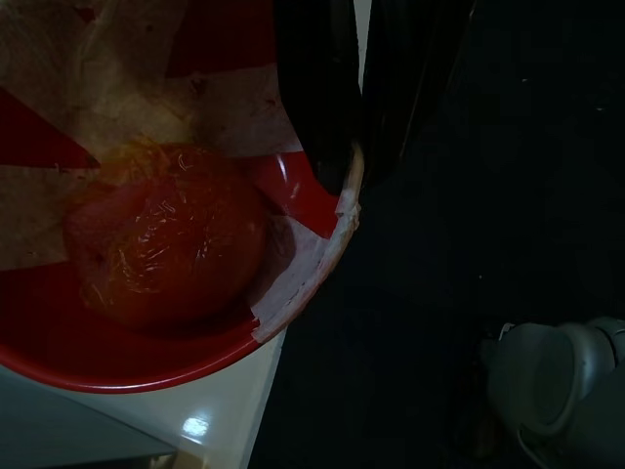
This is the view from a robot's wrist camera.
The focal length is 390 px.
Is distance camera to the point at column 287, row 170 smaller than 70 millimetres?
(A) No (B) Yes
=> A
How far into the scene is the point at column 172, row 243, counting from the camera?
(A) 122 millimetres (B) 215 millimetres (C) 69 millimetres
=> A
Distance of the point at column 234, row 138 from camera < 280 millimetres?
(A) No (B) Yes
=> B
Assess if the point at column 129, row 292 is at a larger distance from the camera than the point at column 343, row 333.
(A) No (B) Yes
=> A
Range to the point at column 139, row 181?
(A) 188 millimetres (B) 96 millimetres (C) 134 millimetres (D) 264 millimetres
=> C
